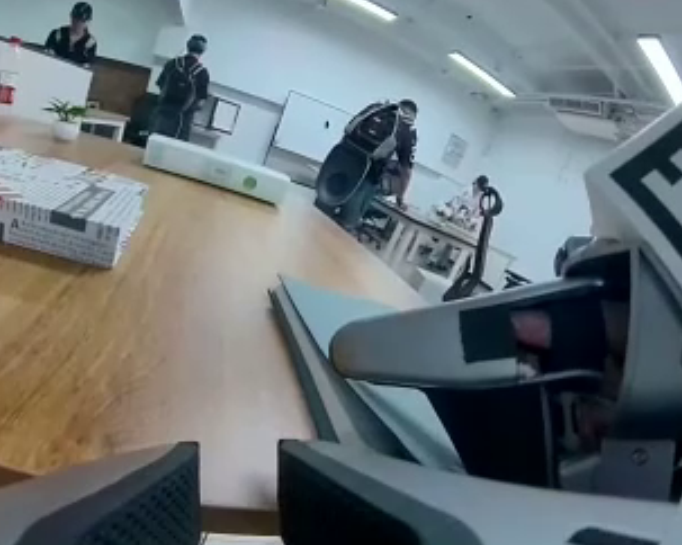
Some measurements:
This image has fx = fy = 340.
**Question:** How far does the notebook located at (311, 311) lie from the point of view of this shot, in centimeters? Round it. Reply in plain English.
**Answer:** Close to 28 centimetres.

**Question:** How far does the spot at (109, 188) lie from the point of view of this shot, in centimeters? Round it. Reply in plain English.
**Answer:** Close to 27 centimetres.

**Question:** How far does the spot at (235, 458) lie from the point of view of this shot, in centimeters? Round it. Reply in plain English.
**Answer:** Close to 13 centimetres.

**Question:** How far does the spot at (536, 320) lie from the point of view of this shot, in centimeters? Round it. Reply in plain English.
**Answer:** Close to 13 centimetres.

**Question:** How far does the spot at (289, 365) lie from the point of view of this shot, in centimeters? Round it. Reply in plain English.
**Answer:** Close to 22 centimetres.

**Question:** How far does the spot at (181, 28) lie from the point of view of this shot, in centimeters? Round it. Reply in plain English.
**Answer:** Close to 368 centimetres.

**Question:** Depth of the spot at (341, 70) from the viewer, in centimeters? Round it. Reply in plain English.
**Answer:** Roughly 475 centimetres.

